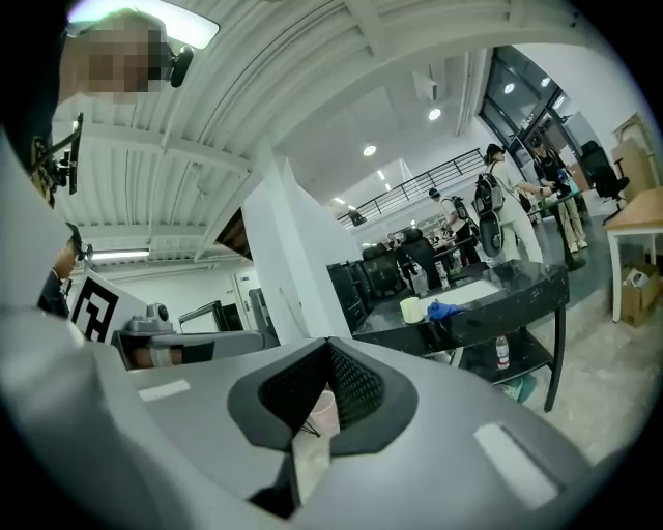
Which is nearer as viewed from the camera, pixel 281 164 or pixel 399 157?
pixel 281 164

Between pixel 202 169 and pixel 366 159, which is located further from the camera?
pixel 366 159

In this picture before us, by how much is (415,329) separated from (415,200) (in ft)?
20.878

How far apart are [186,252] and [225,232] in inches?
50.00

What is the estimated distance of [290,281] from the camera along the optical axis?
7.109 feet

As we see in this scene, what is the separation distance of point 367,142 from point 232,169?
5.270 meters

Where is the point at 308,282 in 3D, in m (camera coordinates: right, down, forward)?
(-0.178, 0.157, 1.209)

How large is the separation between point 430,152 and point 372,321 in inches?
296.98

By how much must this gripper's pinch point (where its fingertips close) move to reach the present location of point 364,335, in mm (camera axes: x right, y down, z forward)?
(165, 299, 586)

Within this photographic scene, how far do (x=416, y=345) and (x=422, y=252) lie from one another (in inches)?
51.49

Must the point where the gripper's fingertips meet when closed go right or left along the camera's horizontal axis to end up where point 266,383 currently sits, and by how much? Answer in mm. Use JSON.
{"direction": "left", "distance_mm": 21}

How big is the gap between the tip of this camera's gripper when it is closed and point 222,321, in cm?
70.7

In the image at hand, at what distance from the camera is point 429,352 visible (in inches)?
20.96

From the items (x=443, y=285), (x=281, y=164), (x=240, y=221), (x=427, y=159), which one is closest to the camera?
(x=443, y=285)

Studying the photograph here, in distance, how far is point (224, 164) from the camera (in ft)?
4.340

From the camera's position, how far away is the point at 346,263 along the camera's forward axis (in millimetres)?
1896

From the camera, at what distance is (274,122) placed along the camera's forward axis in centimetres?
126.3

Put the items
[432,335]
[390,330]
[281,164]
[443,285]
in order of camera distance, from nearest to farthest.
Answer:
[432,335] < [390,330] < [443,285] < [281,164]

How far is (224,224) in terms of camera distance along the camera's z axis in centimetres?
231.6

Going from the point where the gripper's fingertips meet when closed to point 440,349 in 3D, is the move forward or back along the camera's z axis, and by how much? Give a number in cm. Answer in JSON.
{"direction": "forward", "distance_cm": 40.1}

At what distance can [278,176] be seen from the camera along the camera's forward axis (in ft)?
4.264

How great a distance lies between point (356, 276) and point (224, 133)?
2.358m

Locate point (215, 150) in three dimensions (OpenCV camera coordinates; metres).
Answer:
(-1.229, -1.196, 1.231)

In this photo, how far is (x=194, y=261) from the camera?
2916 mm

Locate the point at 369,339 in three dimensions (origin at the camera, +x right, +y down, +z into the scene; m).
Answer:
(0.181, 0.362, 0.678)

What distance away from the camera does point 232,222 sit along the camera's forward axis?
100.91 inches

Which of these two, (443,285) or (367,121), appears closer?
(443,285)
